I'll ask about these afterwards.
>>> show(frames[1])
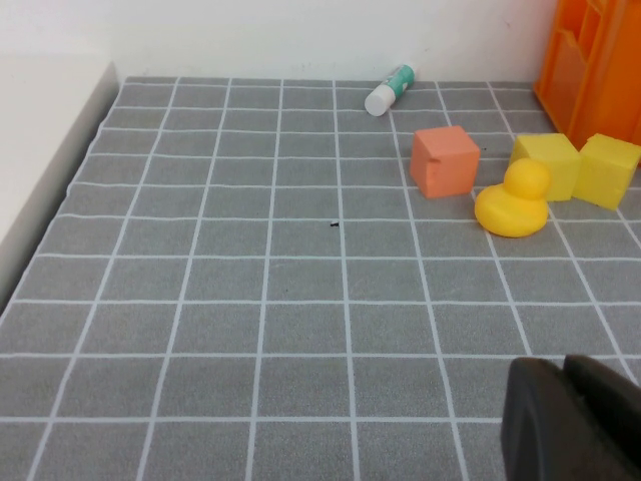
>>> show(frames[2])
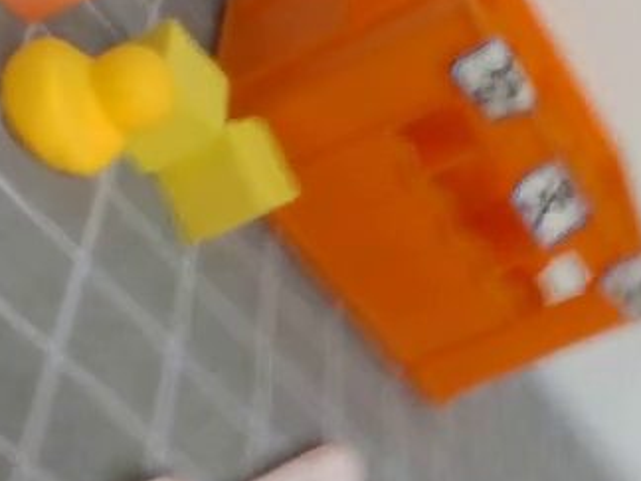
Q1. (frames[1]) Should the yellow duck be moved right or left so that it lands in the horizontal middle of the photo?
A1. left

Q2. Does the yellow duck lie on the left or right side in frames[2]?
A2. left

